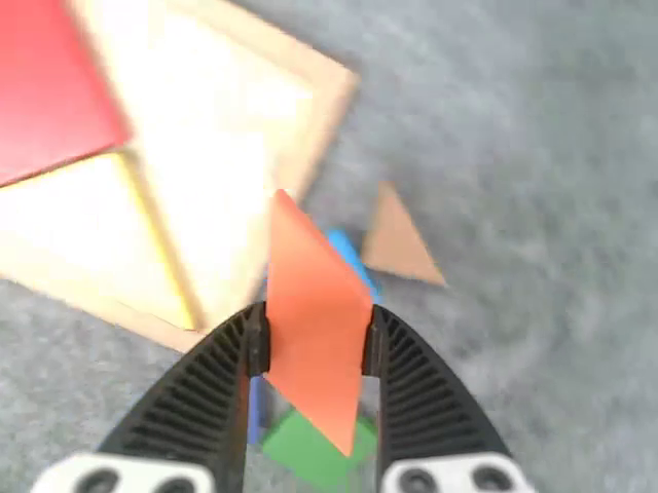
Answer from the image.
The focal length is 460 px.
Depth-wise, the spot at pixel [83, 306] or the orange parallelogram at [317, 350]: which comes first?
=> orange parallelogram at [317, 350]
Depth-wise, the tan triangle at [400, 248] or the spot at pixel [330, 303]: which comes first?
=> spot at pixel [330, 303]
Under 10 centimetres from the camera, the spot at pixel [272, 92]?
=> no
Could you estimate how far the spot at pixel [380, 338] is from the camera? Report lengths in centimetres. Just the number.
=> 11.5
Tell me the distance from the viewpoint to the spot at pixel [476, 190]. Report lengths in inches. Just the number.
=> 7.4
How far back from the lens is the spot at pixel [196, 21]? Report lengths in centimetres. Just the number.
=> 16.3
